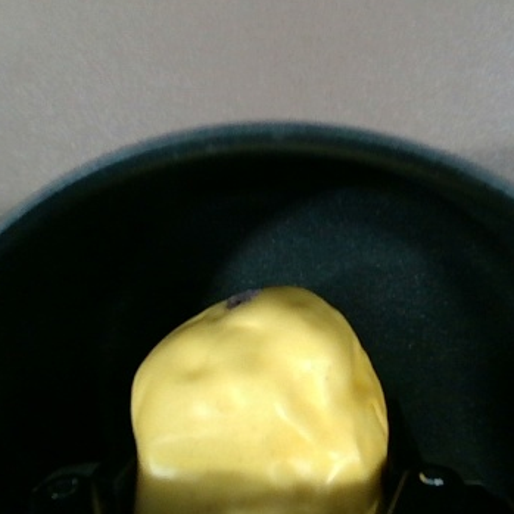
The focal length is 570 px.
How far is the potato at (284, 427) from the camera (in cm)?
12.3
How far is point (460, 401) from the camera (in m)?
0.18
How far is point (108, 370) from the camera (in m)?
0.19
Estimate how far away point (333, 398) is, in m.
0.12
